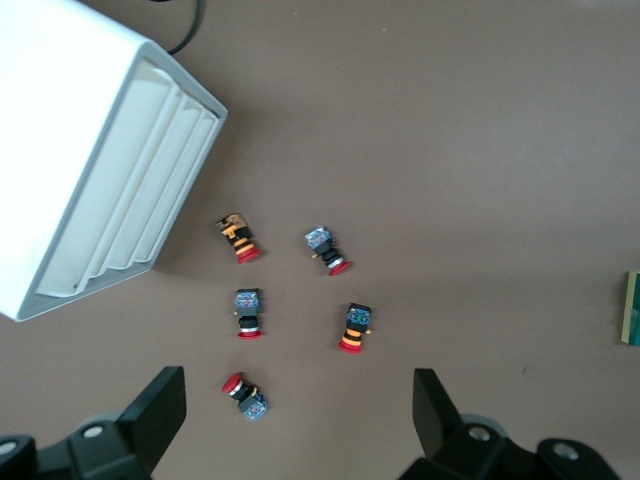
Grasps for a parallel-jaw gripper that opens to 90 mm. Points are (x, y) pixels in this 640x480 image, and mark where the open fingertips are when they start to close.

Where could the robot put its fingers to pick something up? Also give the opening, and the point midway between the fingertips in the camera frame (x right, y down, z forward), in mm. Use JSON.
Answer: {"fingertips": [[313, 258], [341, 239]], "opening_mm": 55, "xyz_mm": [7, 8, 626]}

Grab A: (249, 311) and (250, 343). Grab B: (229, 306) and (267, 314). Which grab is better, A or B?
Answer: B

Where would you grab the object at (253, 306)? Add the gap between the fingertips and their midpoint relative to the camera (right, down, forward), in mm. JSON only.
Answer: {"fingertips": [[233, 312], [266, 312]], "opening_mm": 54, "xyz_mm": [-120, 112, 638]}

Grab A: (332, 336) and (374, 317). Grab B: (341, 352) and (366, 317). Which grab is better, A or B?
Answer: A

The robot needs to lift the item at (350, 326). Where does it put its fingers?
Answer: [[338, 322], [371, 330]]

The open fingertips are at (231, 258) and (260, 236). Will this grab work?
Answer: Yes

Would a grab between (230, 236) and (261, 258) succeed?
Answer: No

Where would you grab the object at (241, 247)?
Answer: [[227, 245], [254, 229]]

